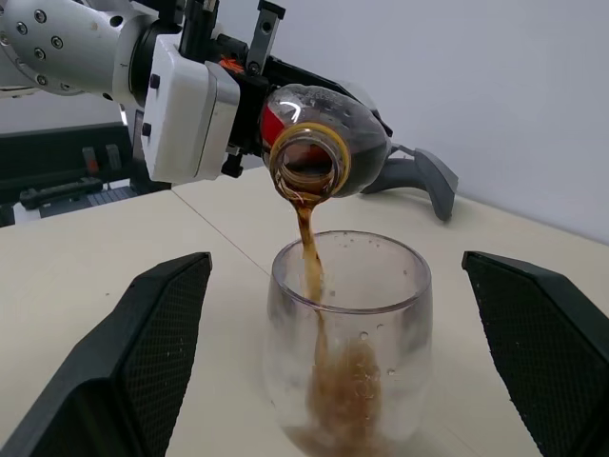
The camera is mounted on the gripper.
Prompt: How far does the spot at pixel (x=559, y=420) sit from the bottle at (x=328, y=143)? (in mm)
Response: 103 millimeters

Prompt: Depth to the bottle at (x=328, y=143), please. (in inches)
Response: 5.5 inches

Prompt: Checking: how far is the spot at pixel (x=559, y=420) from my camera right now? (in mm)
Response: 67 millimeters

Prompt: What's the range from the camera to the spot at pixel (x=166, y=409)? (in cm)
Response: 7.0 centimeters

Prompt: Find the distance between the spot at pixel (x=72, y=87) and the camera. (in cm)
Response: 21.9 centimeters

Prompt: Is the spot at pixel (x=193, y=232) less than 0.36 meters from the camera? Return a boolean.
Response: false

